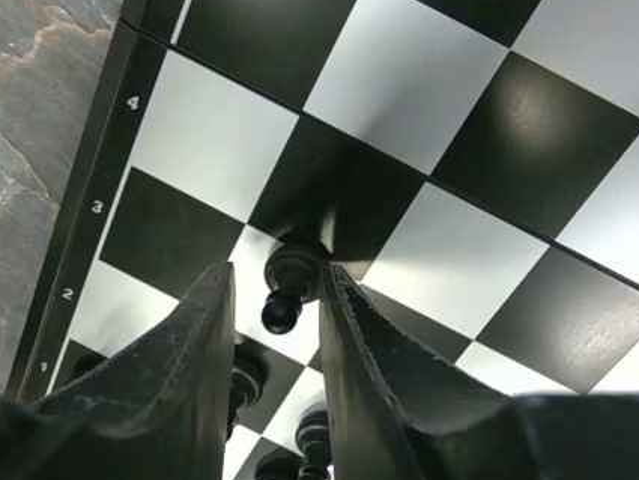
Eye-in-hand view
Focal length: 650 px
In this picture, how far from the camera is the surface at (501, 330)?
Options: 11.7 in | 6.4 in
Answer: 6.4 in
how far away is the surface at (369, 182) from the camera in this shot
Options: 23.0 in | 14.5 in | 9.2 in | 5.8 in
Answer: 5.8 in
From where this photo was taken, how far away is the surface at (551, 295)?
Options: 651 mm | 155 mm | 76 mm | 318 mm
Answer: 155 mm
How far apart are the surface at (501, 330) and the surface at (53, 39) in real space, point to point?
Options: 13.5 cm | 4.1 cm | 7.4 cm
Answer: 13.5 cm
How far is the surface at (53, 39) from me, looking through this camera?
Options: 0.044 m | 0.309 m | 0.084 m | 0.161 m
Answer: 0.161 m
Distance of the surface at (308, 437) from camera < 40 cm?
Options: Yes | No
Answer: Yes
